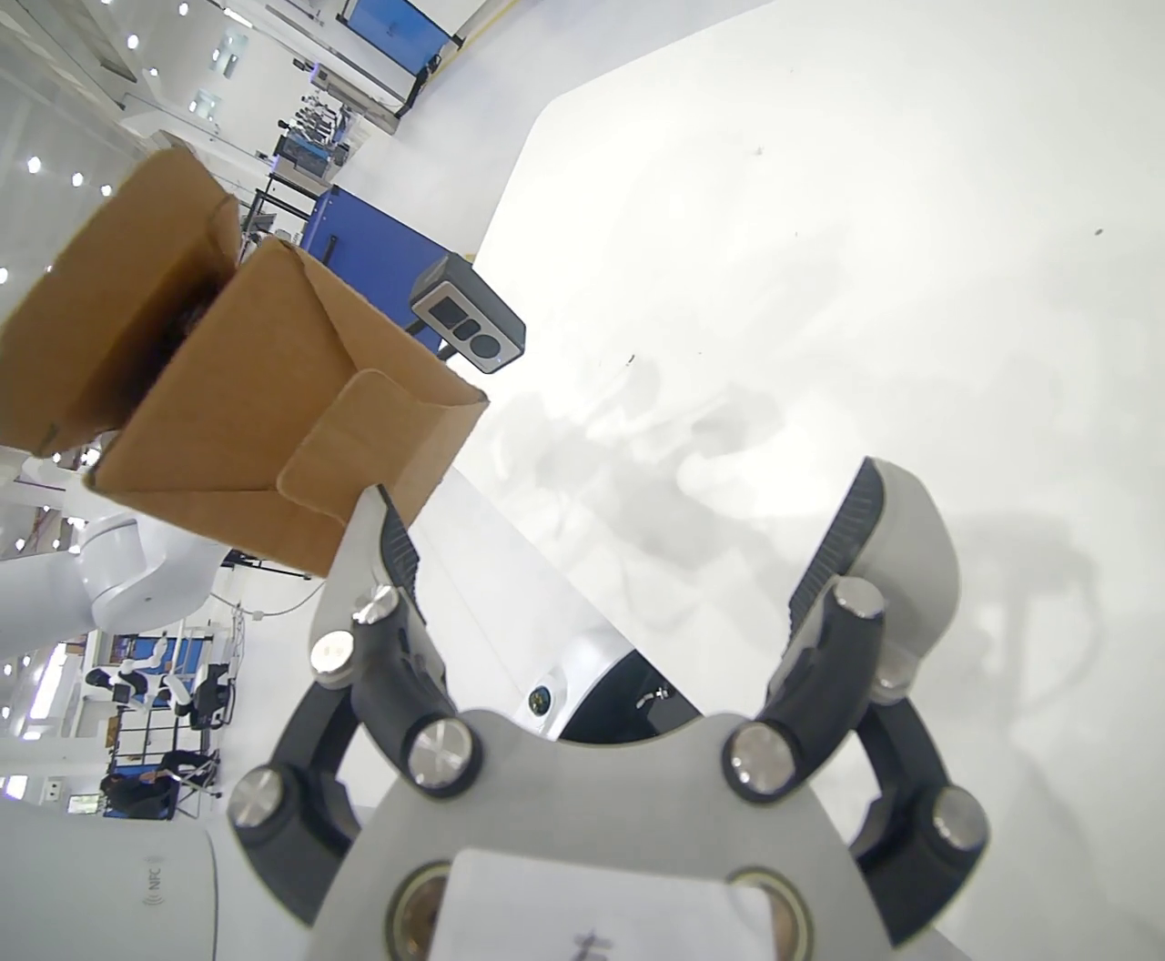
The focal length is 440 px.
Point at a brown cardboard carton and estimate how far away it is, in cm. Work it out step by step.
Location: (297, 399)
Edges: (220, 540), (381, 314)
Size in pixels = sqrt((381 - 220)^2 + (540 - 314)^2) = 277 px
True size ≈ 8.3 cm
Depth = focal length * true size / size in pixels = 440 * 8.3 / 277 = 13.2 cm
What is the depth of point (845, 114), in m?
0.322
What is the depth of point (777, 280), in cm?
32.6
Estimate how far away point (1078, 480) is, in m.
0.187
